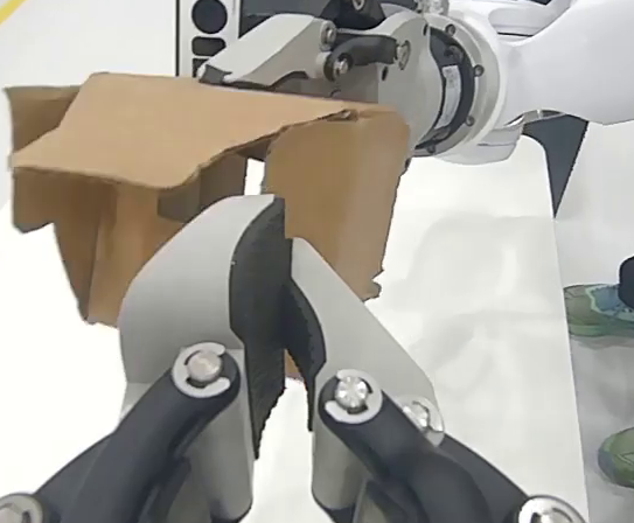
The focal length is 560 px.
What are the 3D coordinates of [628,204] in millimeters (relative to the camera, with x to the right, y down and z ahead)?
(781, -142, 1423)

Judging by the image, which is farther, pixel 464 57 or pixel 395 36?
pixel 464 57

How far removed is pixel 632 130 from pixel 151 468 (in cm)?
183.6

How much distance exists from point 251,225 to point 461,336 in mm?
386

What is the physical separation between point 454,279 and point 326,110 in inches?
14.94

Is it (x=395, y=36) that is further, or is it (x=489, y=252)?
(x=489, y=252)

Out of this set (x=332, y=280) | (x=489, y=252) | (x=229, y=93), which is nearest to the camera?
(x=332, y=280)

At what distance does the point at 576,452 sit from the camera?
40.3 cm

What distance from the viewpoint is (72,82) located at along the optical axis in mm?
1974

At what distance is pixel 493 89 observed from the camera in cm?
29.0

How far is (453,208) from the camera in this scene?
0.556 metres

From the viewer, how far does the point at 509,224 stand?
53.6 centimetres

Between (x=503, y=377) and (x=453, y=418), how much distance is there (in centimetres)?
5.3

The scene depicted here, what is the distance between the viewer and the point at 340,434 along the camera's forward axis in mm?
84

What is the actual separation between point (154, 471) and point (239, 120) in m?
0.087

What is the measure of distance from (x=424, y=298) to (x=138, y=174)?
0.410 m

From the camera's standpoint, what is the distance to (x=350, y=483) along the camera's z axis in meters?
0.086

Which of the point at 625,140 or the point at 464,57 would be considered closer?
the point at 464,57

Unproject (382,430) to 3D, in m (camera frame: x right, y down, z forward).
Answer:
(0.010, 0.025, 0.083)

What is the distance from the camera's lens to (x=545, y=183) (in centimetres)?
56.3

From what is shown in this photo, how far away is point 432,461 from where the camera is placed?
0.079m

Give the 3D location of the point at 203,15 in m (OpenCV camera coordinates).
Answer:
(-0.056, -0.122, 0.271)

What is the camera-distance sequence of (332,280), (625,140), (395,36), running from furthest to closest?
(625,140) > (395,36) > (332,280)
